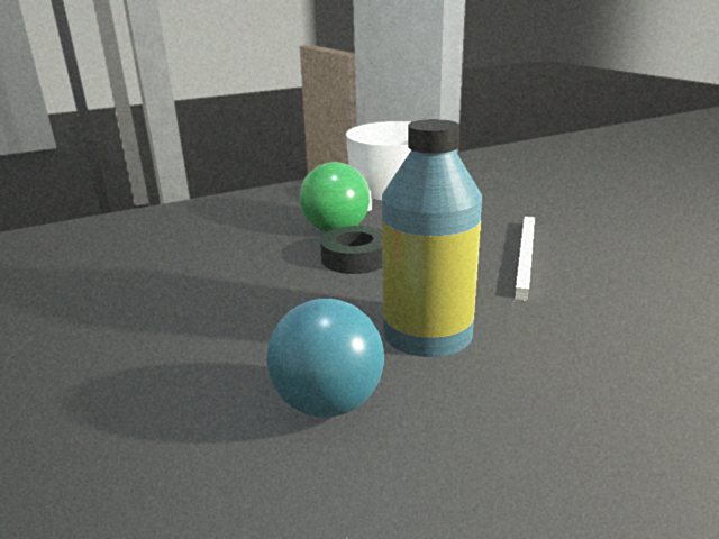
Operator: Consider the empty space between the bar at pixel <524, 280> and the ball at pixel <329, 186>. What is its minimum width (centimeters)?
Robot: 14.2cm
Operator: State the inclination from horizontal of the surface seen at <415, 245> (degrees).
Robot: 90°
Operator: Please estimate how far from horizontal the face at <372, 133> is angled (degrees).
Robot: 88°
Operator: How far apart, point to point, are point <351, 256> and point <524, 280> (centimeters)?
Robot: 13.8cm
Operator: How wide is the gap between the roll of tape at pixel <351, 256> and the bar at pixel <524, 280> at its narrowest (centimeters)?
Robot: 10.8cm
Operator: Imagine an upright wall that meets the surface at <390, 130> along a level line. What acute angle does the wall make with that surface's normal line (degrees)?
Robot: 88°
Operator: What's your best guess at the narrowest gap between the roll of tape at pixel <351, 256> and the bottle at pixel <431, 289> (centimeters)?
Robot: 7.0cm
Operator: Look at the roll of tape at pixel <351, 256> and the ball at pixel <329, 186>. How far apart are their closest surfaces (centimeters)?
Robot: 0.7cm
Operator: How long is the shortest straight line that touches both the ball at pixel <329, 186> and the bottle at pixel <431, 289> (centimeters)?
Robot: 13.4cm
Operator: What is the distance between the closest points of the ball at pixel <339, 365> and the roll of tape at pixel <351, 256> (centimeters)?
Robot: 13.4cm
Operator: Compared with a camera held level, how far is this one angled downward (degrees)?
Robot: 26°
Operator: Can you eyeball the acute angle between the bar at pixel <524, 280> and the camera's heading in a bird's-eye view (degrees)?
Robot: 17°
